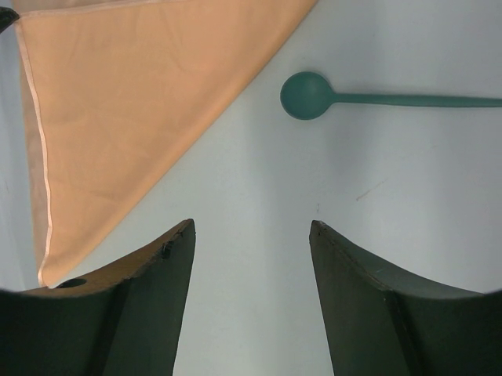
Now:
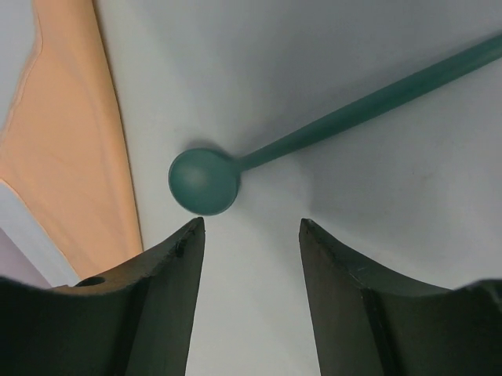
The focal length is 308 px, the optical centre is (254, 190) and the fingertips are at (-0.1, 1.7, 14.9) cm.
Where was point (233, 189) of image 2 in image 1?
[323, 109]
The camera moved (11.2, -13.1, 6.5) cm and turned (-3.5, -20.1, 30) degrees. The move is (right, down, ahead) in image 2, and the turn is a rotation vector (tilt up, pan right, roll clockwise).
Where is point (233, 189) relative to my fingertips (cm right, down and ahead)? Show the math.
In image 1: (323, 109)
Lens distortion: small
With the camera's turn undone = (323, 109) rotated by (3.5, 20.1, -30) degrees = (382, 20)
Shift in y = 20 - 189 = -169 px
Pixels from centre = 20 - 190 = -170 px
Depth = (focal length · move down - pixels from centre · move ahead) / shift = (308 · (-13.1) - (-170) · 6.5) / (-169) = (-4034.8 - (-1105)) / (-169) = -2929.8 / (-169) = 17.3 cm
Right of the camera = (x - centre x) · depth / focal length = (233 - 254) · 17.3 / 308 = -1.2 cm
Down from the camera = (y - centre y) · depth / focal length = (189 - 190) · 17.3 / 308 = -0.1 cm
Offset = (right, down, depth) - fingertips = (-1.2, -0.1, 17.3) - (-0.1, 1.7, 14.9) = (-1.1, -1.8, 2.4) cm
Between the fingers? no
